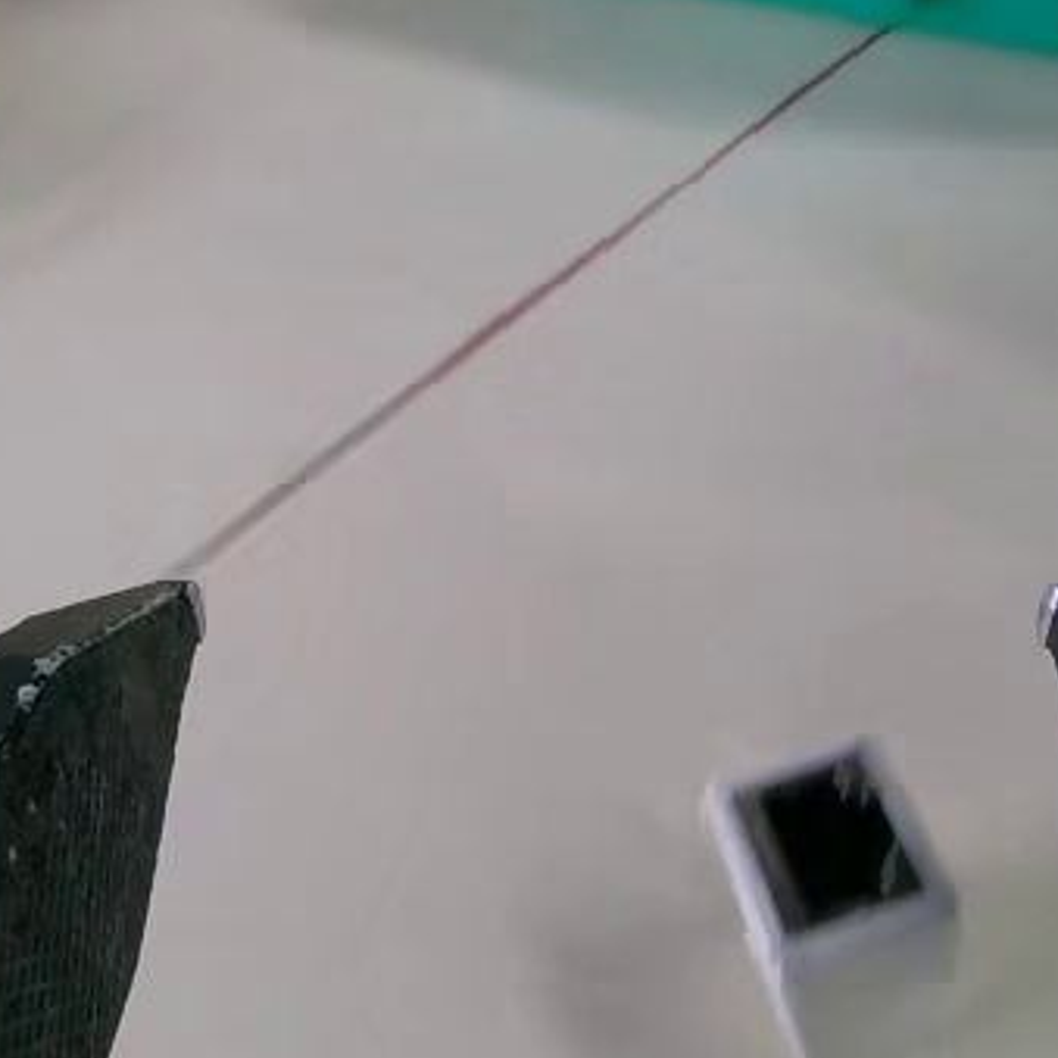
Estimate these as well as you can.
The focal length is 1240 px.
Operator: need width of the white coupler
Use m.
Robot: 0.020
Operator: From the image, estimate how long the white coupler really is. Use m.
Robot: 0.029
